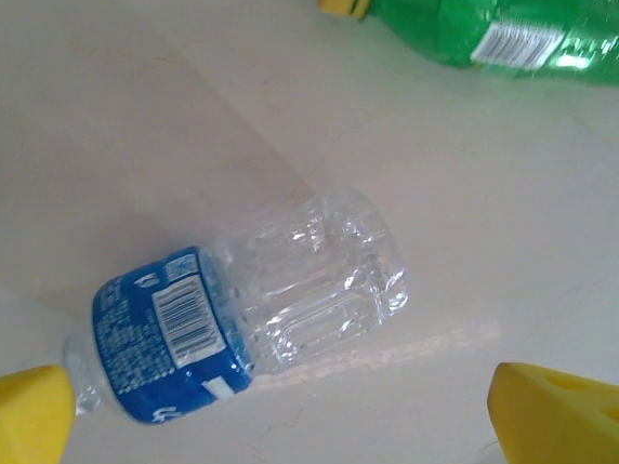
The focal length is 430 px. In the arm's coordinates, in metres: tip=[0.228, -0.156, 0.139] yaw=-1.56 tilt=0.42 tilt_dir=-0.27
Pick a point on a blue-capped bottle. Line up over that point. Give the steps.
Blue-capped bottle: at (231, 310)
Spot straight below the gripper: (250, 288)
Gap right in the picture ≈ -0.010 m
Gap up in the picture ≈ 0.003 m
Picture right, in the arm's axes = (cos(yaw), sin(yaw)) = (cos(-1.56), sin(-1.56)) = (0.011, -1.000)
Picture up, in the arm's axes = (-sin(yaw), cos(yaw)) = (1.000, 0.011)
Move = gap right * picture right + gap up * picture up = -0.010 * (0.011, -1.000) + 0.003 * (1.000, 0.011) = (0.003, 0.010) m
New position = tip + move = (0.228, -0.156) + (0.003, 0.010) = (0.231, -0.146) m
Distance to move = sqrt(0.003^2 + 0.010^2) = 0.010 m
Lined up to begin with (within 0.02 m)? 0.010 < 0.02, so yes
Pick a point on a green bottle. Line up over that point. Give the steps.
Green bottle: at (518, 23)
Spot straight below the gripper: (250, 288)
Gap right in the picture ≈ 0.099 m
Gap up in the picture ≈ 0.108 m
Picture right, in the arm's axes = (cos(yaw), sin(yaw)) = (cos(-1.56), sin(-1.56)) = (0.011, -1.000)
Picture up, in the arm's axes = (-sin(yaw), cos(yaw)) = (1.000, 0.011)
Move = gap right * picture right + gap up * picture up = 0.099 * (0.011, -1.000) + 0.108 * (1.000, 0.011) = (0.109, -0.098) m
New position = tip + move = (0.228, -0.156) + (0.109, -0.098) = (0.337, -0.254) m
Distance to move = sqrt(0.109^2 + (-0.098)^2) = 0.147 m
Lined up to begin with (within 0.02 m)? 0.147 >= 0.02, so no
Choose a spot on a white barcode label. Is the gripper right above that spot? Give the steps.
White barcode label: at (518, 45)
Spot straight below the gripper: (250, 288)
Gap right in the picture ≈ 0.105 m
Gap up in the picture ≈ 0.103 m
Picture right, in the arm's axes = (cos(yaw), sin(yaw)) = (cos(-1.56), sin(-1.56)) = (0.011, -1.000)
Picture up, in the arm's axes = (-sin(yaw), cos(yaw)) = (1.000, 0.011)
Move = gap right * picture right + gap up * picture up = 0.105 * (0.011, -1.000) + 0.103 * (1.000, 0.011) = (0.104, -0.104) m
New position = tip + move = (0.228, -0.156) + (0.104, -0.104) = (0.332, -0.260) m
Distance to move = sqrt(0.104^2 + (-0.104)^2) = 0.147 m
Lined up (within 0.02 m)? 0.147 >= 0.02, so no
